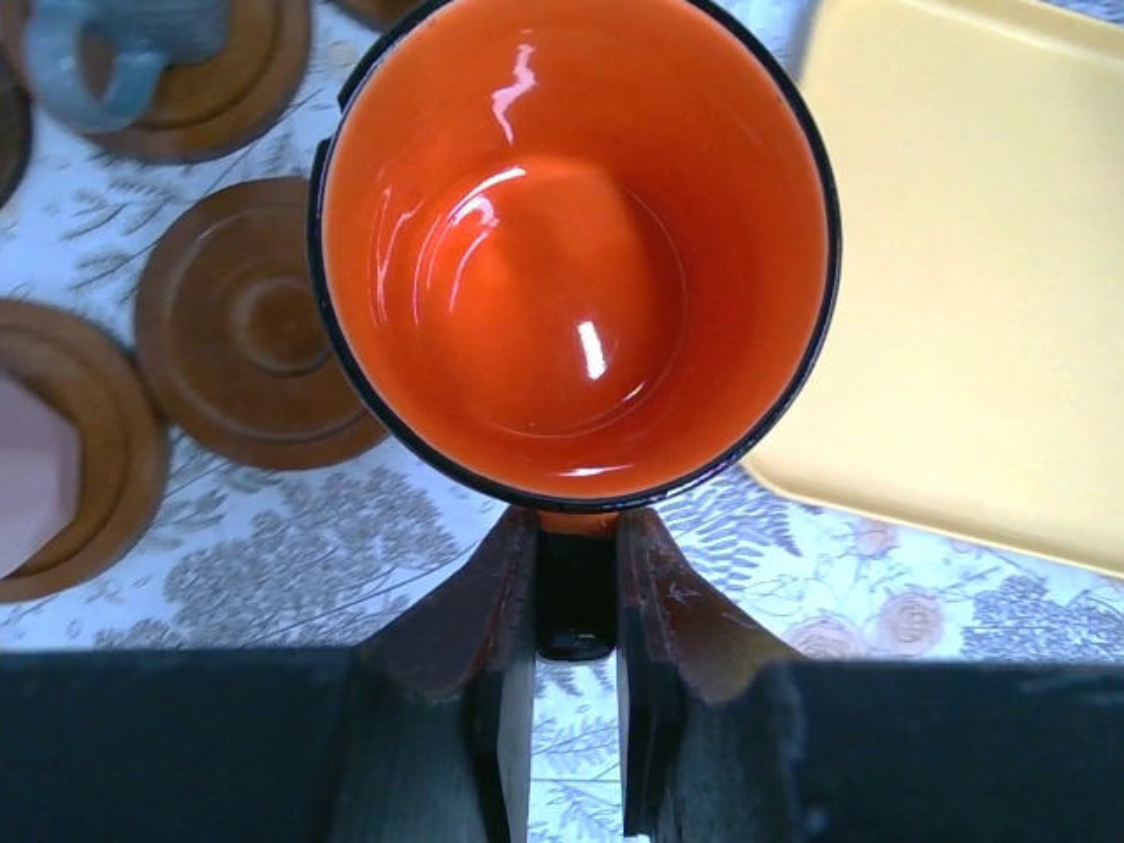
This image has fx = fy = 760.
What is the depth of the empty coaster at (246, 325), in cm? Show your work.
True span ≈ 10.3 cm
Opposite edges: (200, 200), (284, 469)
Span in the image = √((284 − 200)² + (469 − 200)²) = 282 px
Depth = focal length × true span ÷ span in the image = 760 × 10.3 ÷ 282 = 27.8 cm
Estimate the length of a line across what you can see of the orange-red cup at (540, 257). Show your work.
True span ≈ 8.5 cm
Opposite edges: (309, 257), (840, 257)
Span in the image = 840 − 309 = 531 px
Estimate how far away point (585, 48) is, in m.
0.134
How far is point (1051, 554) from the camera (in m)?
0.313
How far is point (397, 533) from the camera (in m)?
0.290
